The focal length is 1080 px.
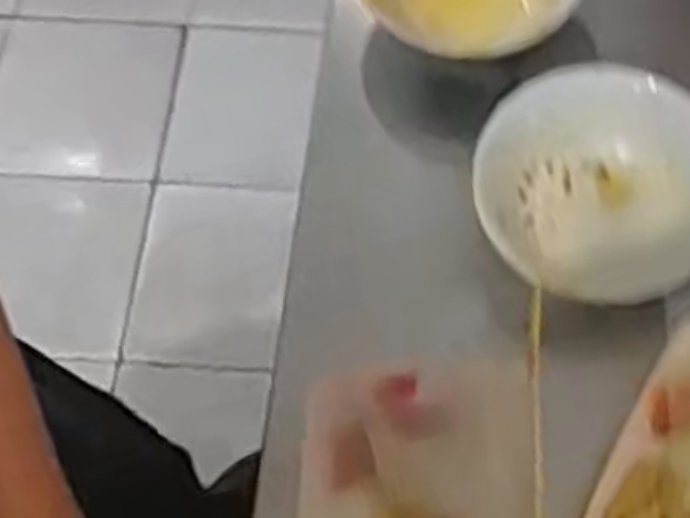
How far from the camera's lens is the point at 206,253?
5.301 ft

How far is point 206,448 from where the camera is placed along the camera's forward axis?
146.6 cm

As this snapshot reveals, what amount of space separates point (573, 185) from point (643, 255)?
0.086m

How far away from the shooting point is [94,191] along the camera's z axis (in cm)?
183.6

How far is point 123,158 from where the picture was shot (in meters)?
1.832

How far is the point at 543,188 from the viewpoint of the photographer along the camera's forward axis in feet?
2.301

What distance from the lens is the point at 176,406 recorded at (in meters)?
1.588

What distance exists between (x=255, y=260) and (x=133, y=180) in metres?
0.345

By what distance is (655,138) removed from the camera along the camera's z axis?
2.245ft

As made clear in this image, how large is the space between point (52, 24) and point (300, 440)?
56.99 inches

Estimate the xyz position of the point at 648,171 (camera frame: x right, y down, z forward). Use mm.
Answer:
(199, -57, 695)

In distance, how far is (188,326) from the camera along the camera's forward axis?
1612mm

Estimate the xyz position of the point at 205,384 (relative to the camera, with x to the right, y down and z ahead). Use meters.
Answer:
(-0.202, 0.185, 1.595)

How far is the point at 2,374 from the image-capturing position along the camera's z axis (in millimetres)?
431

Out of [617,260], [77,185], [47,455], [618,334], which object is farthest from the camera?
[77,185]

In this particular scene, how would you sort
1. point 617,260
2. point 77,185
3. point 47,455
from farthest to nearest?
point 77,185
point 617,260
point 47,455

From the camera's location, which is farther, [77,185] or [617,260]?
[77,185]

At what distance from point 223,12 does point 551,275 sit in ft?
4.521

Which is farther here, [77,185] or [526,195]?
[77,185]

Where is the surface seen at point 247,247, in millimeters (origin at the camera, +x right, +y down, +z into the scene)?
(-141, -15, 1605)

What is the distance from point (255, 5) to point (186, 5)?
12.1cm

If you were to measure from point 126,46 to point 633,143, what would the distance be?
134.5 centimetres

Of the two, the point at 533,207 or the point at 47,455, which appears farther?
the point at 533,207
